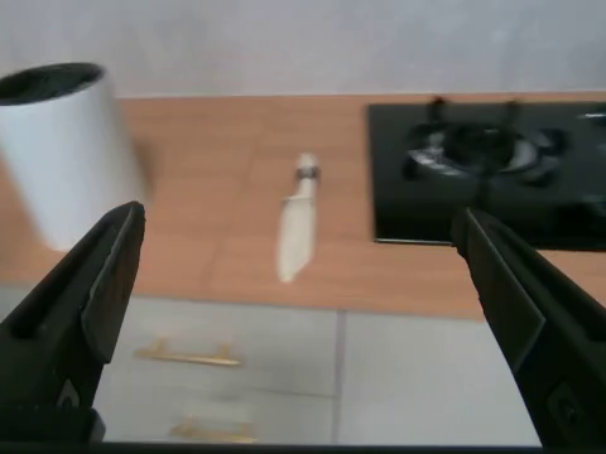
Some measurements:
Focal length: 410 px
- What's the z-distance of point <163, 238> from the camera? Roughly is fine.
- About 54cm.
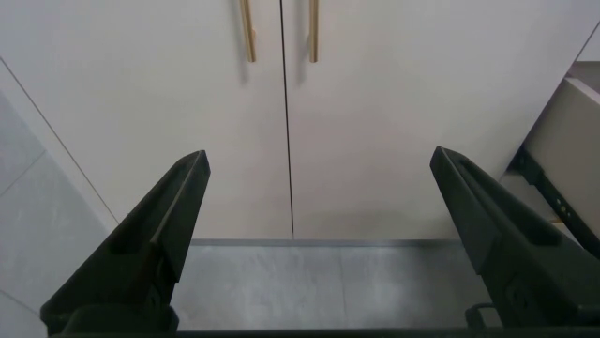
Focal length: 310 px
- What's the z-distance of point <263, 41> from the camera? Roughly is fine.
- About 40cm.
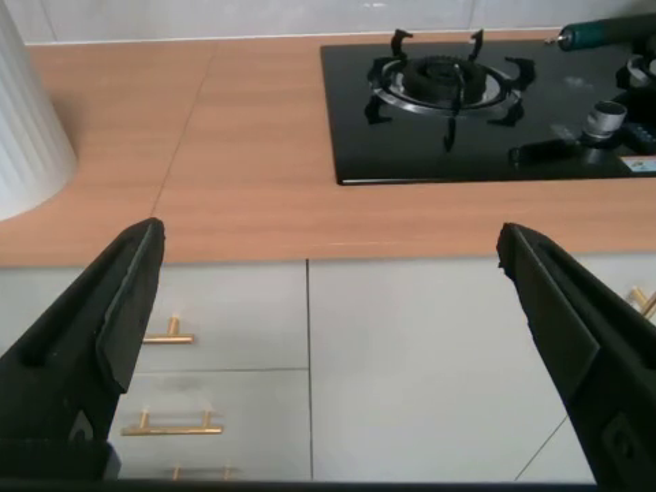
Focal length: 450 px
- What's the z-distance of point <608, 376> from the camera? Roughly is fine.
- About 9cm.
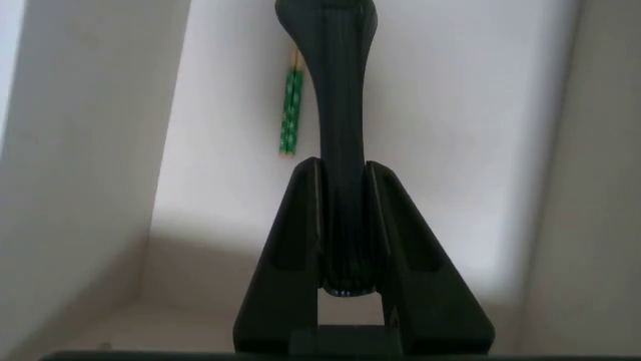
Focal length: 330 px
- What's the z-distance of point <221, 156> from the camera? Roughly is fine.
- About 29cm.
